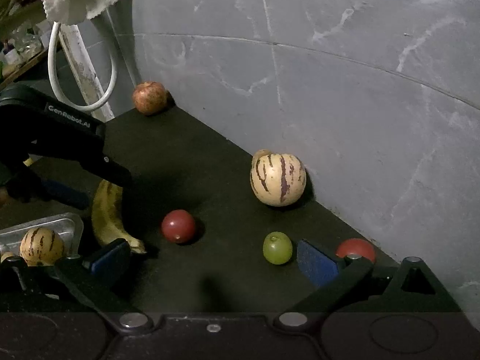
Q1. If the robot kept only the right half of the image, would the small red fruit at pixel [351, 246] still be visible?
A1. yes

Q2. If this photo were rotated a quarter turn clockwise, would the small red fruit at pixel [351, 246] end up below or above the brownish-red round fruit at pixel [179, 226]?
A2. below

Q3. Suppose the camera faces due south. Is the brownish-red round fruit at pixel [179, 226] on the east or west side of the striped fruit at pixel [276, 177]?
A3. east

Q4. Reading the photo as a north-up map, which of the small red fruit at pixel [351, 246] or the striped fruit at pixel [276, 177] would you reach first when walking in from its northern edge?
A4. the striped fruit

